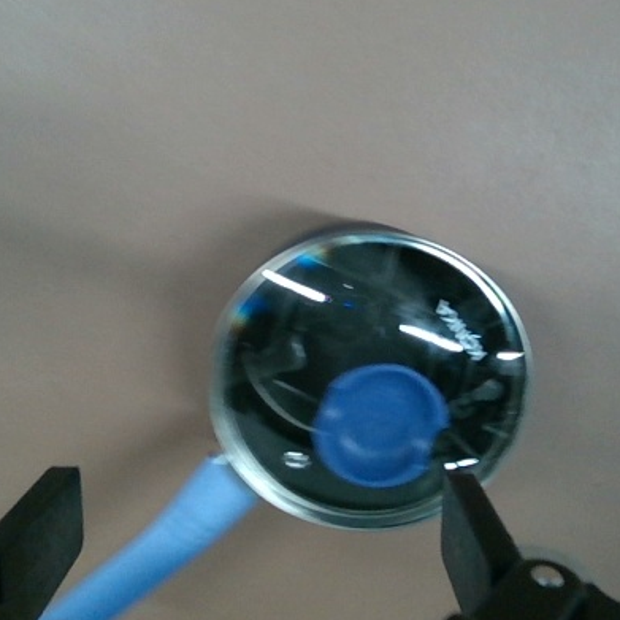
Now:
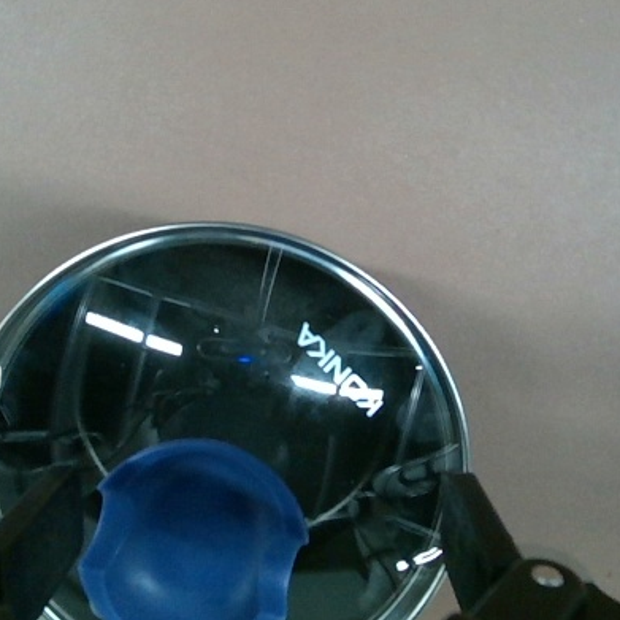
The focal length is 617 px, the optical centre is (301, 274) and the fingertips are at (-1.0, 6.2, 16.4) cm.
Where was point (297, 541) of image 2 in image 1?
[440, 430]
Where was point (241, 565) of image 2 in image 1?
[401, 436]
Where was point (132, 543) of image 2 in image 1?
[343, 420]
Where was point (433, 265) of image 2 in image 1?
[508, 261]
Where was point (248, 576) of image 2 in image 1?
[405, 443]
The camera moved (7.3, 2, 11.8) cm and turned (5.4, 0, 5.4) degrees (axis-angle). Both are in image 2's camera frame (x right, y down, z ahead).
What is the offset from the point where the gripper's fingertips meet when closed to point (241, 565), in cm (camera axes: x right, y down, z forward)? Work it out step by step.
Same point in image 1: (401, 436)
Lens distortion: small
With the camera's turn undone = (401, 436) rotated by (-5.4, 0, -5.4) degrees = (422, 489)
Disparity in x = 422 - 241 = 181 px
Pixels from centre = 422 - 301 = 121 px
Depth = (focal length · move right - pixels from centre · move ahead) / disparity = (617 · 7.3 - 121 · 11.8) / 181 = (4504.1 - 1427.8) / 181 = 3076.3 / 181 = 17.0 cm
Right of the camera = (x - centre x) · depth / focal length = (241 - 301) · 17.0 / 617 = -1.7 cm
Down from the camera = (y - centre y) · depth / focal length = (565 - 274) · 17.0 / 617 = 8.0 cm
Offset = (right, down, depth) - fingertips = (-1.7, 8.0, 17.0) - (-1.0, 6.2, 16.4) = (-0.7, 1.8, 0.6) cm
Between the fingers? no
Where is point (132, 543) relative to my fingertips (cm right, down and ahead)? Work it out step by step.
Same point in image 1: (343, 420)
Lens distortion: small
With the camera's turn undone = (343, 420) rotated by (-5.4, 0, -5.4) degrees = (361, 478)
Disparity in x = 361 - 132 = 229 px
Pixels from centre = 361 - 301 = 60 px
Depth = (focal length · move right - pixels from centre · move ahead) / disparity = (617 · 7.3 - 60 · 11.8) / 229 = (4504.1 - 708) / 229 = 3796.1 / 229 = 16.6 cm
Right of the camera = (x - centre x) · depth / focal length = (132 - 301) · 16.6 / 617 = -4.5 cm
Down from the camera = (y - centre y) · depth / focal length = (543 - 274) · 16.6 / 617 = 7.2 cm
Offset = (right, down, depth) - fingertips = (-4.5, 7.2, 16.6) - (-1.0, 6.2, 16.4) = (-3.5, 1.0, 0.2) cm
Between the fingers? maybe
